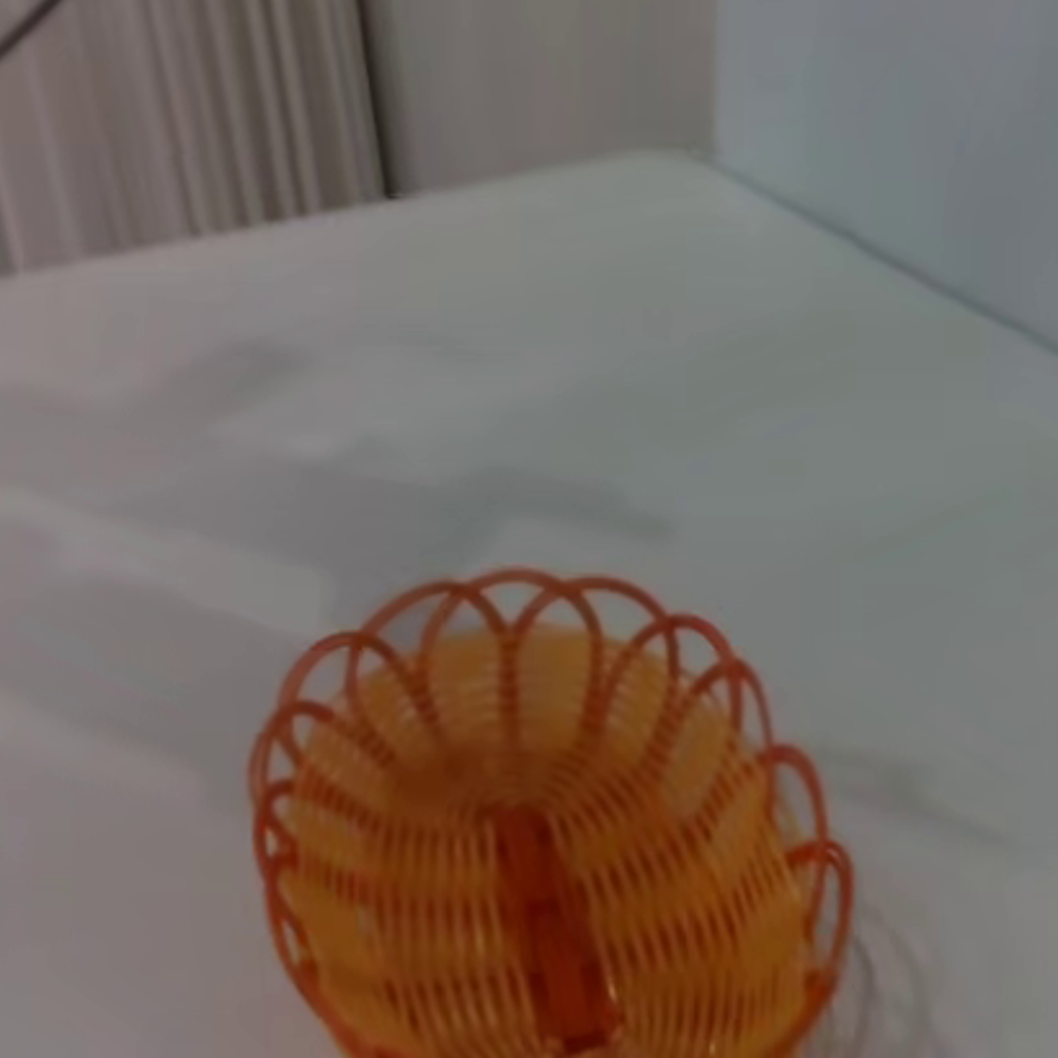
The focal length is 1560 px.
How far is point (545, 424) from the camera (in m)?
0.607
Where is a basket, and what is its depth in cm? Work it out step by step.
Pixel: (545, 842)
Endpoints: (256, 816), (824, 816)
Span in pixels = 824 - 256 = 568 px
True span: about 14.2 cm
Distance from the camera = focal length * true span / span in pixels = 1560 * 14.2 / 568 = 39.0 cm
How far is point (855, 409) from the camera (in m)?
0.616
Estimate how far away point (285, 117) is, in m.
1.539
